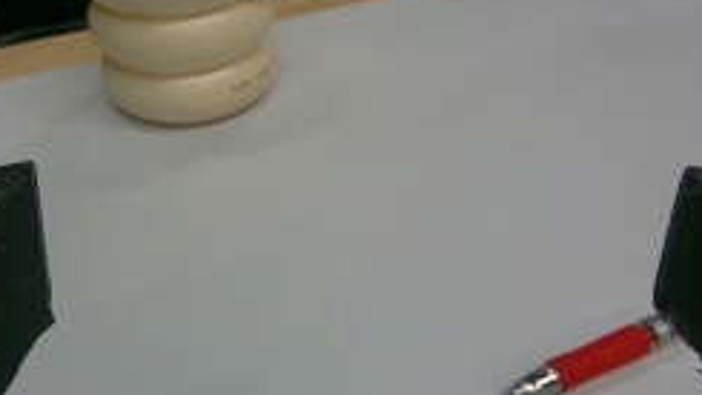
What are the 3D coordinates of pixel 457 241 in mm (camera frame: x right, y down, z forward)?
(46, 19, 279)

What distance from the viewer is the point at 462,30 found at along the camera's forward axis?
437 mm

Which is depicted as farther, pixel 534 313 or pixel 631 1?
pixel 631 1

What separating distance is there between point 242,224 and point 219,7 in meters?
0.111

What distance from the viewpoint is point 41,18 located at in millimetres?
1712

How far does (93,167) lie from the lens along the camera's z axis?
0.314 metres

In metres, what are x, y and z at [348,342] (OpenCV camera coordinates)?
(-0.002, 0.054, 0.238)

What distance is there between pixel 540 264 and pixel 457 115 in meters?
0.115

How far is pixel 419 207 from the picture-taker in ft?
0.972

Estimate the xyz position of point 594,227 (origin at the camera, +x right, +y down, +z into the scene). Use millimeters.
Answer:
(107, 13, 288)

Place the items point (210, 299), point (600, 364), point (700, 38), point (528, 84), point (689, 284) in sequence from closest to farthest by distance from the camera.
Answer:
point (689, 284) → point (600, 364) → point (210, 299) → point (528, 84) → point (700, 38)

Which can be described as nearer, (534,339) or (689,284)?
(689,284)

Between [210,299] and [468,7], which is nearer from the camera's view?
[210,299]

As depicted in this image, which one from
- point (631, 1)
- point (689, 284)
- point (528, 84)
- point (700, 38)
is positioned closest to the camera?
point (689, 284)

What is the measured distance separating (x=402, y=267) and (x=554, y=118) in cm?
14.5

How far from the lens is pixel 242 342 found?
0.775ft

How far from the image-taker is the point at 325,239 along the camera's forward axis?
10.96 inches

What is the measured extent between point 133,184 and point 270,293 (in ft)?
0.335

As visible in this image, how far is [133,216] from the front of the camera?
28.7 cm

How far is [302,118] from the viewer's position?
350 mm

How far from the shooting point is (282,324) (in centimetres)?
24.3

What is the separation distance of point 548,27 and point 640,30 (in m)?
0.060

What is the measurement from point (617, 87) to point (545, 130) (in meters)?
0.069
